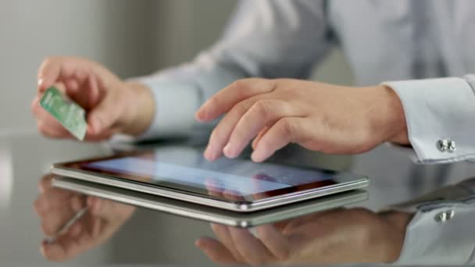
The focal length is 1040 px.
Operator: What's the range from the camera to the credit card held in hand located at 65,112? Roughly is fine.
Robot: 97 centimeters
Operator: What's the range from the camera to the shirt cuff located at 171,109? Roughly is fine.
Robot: 123 centimeters
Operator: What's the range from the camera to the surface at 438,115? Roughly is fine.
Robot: 91 centimeters
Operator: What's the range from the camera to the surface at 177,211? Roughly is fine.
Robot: 74 centimeters
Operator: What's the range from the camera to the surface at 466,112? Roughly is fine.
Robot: 91 centimeters
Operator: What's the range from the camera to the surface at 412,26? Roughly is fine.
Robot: 132 centimeters
